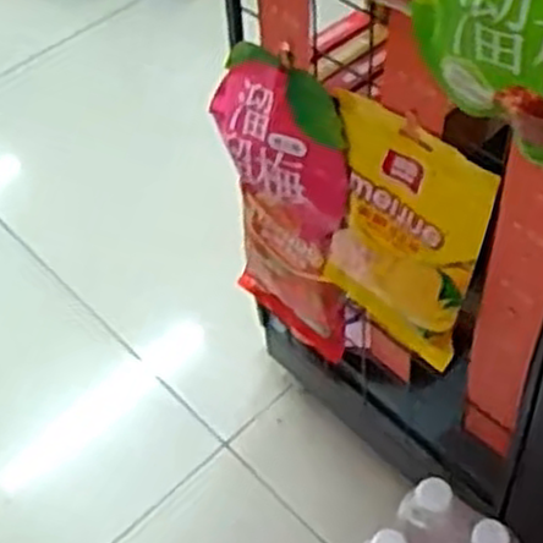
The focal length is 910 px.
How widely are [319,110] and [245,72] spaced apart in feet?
0.284

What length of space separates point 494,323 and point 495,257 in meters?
0.076

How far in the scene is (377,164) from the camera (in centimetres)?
65.6

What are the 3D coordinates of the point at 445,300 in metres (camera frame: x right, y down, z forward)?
(0.129, 0.021, 0.671)

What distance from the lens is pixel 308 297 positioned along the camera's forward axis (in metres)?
0.836

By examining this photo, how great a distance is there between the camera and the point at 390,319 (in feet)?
2.392

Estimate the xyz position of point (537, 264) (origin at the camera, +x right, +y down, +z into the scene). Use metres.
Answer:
(0.177, -0.004, 0.596)

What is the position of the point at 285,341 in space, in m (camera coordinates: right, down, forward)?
(0.017, 0.077, 1.030)

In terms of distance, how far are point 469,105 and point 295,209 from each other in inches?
10.73

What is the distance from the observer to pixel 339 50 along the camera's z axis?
28.02 inches

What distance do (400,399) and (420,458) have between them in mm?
74

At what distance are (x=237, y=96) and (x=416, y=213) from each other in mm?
182

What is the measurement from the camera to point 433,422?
0.963 m

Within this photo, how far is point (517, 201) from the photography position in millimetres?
569

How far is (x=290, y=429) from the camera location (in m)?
1.102

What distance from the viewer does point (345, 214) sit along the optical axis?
694 millimetres

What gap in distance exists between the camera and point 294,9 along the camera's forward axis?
622 millimetres
